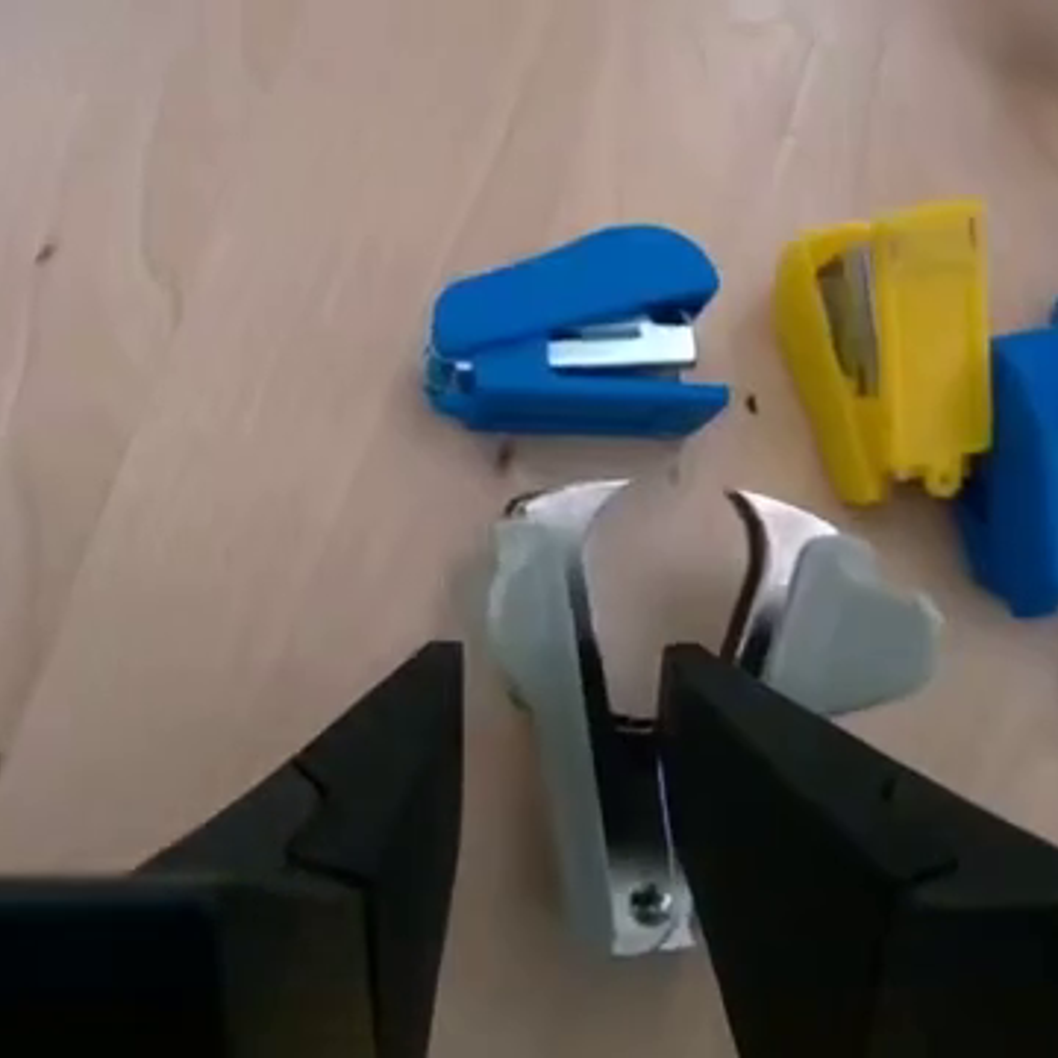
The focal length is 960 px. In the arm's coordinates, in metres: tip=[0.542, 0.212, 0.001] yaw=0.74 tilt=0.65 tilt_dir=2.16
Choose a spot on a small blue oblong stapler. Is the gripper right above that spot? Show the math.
Small blue oblong stapler: pixel (562, 333)
Spot straight below the gripper: (571, 697)
Gap right in the image: about -0.001 m
Gap up in the image: about 0.045 m
Image right, in the arm's axes = (cos(yaw), sin(yaw)) = (cos(0.74), sin(0.74)) = (0.738, 0.674)
Image up, in the arm's axes = (-sin(yaw), cos(yaw)) = (-0.674, 0.738)
Move = gap right * image right + gap up * image up = -0.001 * (0.738, 0.674) + 0.045 * (-0.674, 0.738) = (-0.031, 0.033) m
New position = tip + move = (0.542, 0.212) + (-0.031, 0.033) = (0.511, 0.245) m
Length of the move = sqrt((-0.031)^2 + 0.033^2) = 0.045 m
Lined up (within 0.02 m)? 0.045 >= 0.02, so no
